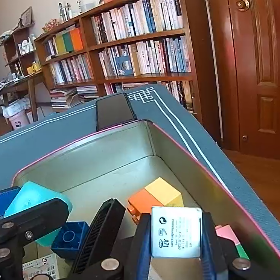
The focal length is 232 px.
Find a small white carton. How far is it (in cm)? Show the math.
Pixel: (176, 232)
Edges: (175, 258), (176, 207)
Size in the image = √((176 - 175)² + (258 - 207)²) = 51 px
Real size ≈ 2.4 cm
Depth = focal length × real size / size in the image = 232 × 2.4 / 51 = 10.9 cm
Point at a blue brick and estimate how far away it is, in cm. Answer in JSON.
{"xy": [71, 239], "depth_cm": 19.2}
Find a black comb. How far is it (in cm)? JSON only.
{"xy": [96, 235], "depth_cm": 17.2}
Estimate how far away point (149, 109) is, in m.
0.441
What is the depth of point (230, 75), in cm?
122.7
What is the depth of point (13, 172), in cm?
34.8
